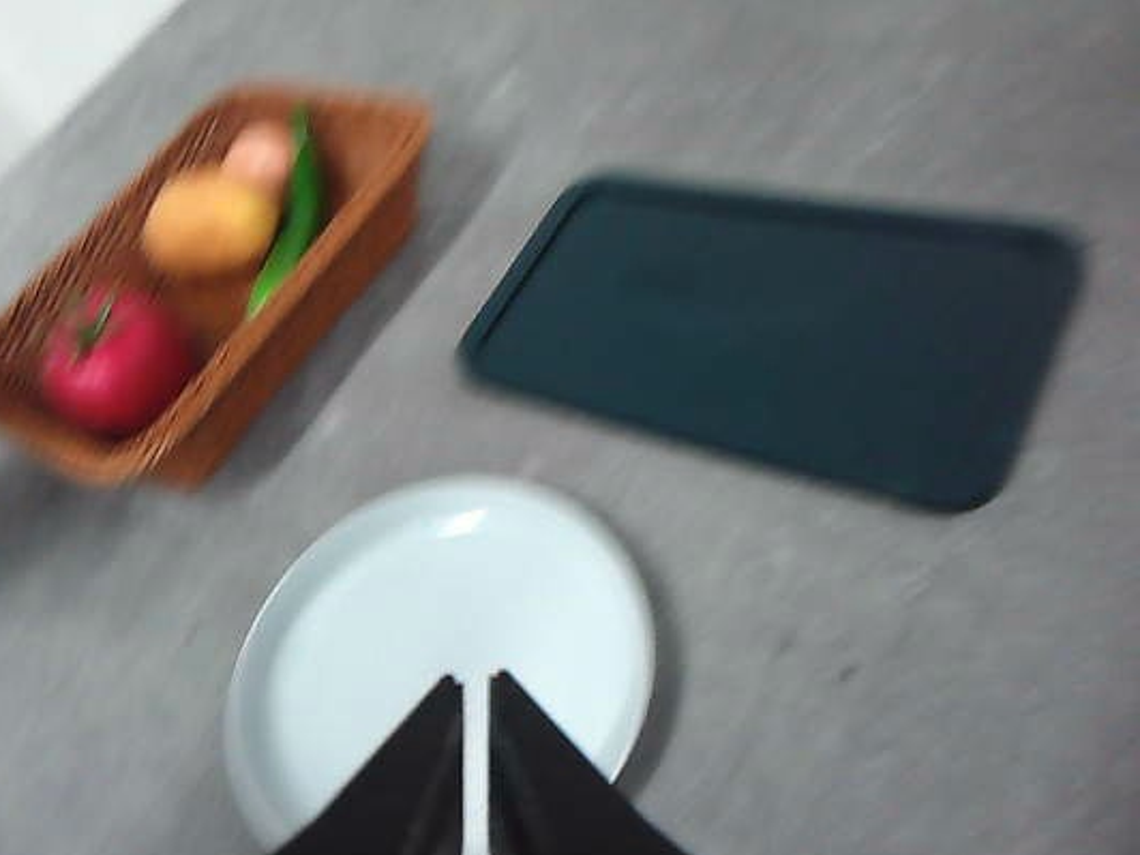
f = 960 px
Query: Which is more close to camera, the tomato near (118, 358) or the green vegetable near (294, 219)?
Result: tomato
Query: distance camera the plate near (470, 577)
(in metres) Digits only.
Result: 0.441
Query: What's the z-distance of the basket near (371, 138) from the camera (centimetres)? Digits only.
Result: 59.5
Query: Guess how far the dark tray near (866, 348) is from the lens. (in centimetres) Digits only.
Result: 43.9
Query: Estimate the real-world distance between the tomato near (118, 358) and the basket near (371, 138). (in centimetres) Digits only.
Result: 21.0
